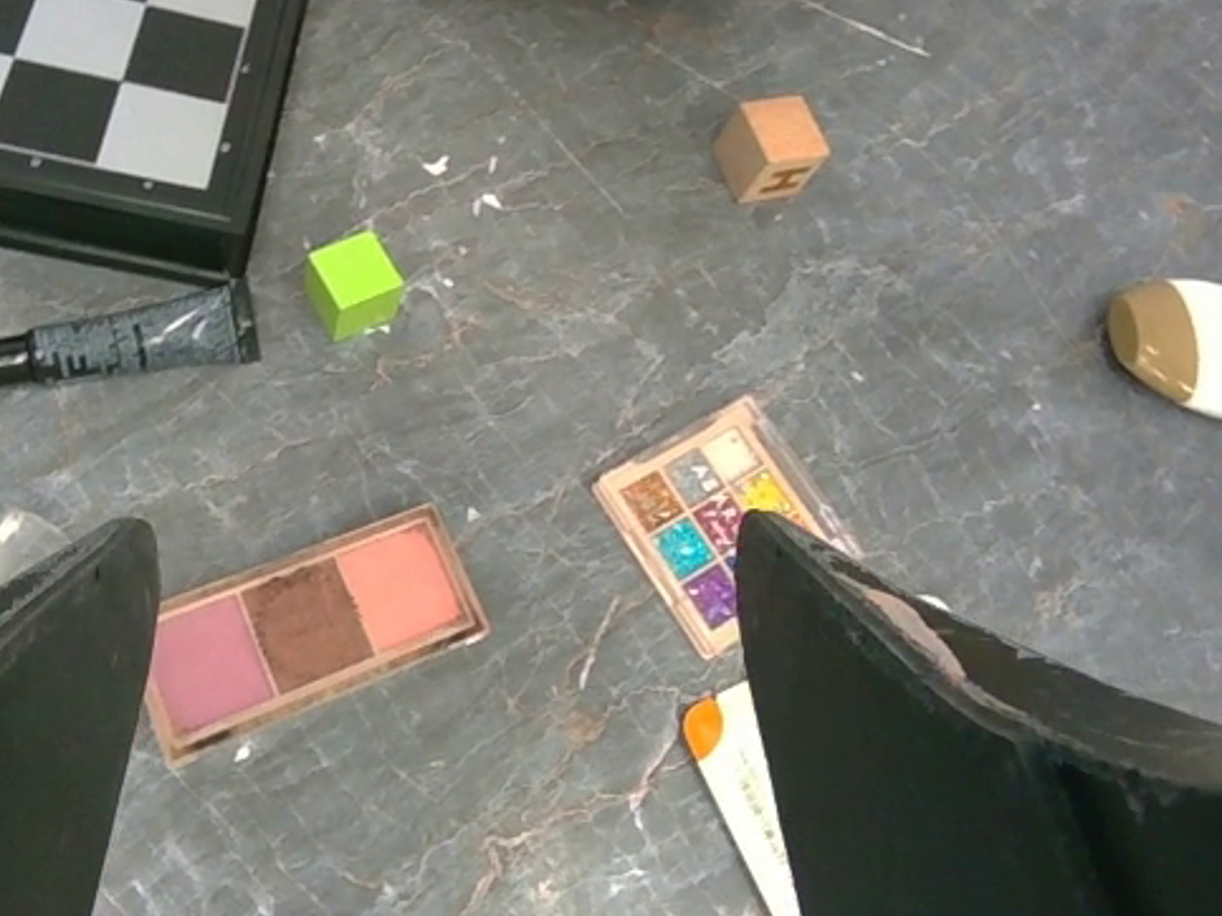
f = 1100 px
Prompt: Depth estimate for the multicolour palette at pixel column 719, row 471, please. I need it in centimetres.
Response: 39 cm or so.

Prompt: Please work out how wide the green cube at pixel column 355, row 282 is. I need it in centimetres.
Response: It measures about 3 cm.

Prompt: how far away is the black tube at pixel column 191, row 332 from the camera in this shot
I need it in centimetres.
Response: I'd say 36 cm.

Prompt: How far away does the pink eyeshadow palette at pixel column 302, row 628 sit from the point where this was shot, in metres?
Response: The camera is 0.33 m from the pink eyeshadow palette at pixel column 302, row 628.

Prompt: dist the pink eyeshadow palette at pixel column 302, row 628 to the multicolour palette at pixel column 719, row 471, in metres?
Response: Approximately 0.16 m.

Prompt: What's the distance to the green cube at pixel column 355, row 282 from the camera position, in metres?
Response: I'd say 0.37 m.

